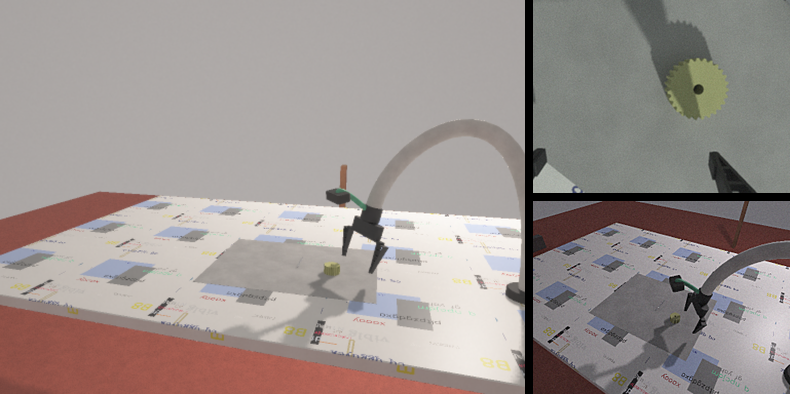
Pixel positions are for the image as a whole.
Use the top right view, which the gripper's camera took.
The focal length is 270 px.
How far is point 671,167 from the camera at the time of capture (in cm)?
22.0

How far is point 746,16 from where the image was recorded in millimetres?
210

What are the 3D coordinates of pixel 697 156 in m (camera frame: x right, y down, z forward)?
(0.029, 0.048, 0.221)

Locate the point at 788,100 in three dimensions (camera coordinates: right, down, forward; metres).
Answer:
(0.103, 0.003, 0.221)

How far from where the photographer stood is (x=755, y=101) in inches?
8.63

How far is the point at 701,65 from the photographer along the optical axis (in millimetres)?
188

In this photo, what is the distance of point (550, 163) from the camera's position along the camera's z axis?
0.212 m

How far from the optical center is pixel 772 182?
22.9 centimetres

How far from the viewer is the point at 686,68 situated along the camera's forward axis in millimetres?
188

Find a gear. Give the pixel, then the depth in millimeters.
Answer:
(705, 92), 191 millimeters

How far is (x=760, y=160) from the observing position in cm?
22.6
